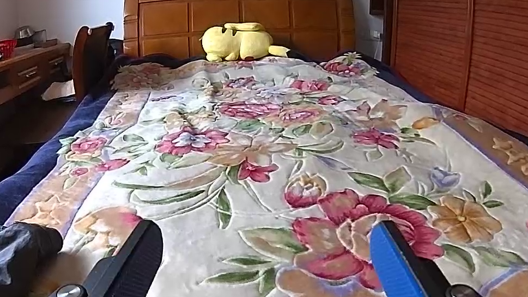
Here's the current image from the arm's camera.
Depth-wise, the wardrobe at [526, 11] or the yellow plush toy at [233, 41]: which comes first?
Of the wardrobe at [526, 11] and the yellow plush toy at [233, 41], nearest the camera position is the wardrobe.
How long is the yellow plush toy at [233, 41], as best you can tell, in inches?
Along its longest axis, the yellow plush toy at [233, 41] measures 14.7in.
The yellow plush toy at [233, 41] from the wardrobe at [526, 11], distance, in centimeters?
Measured point to point, the yellow plush toy at [233, 41] and the wardrobe at [526, 11] are 138.0cm apart.
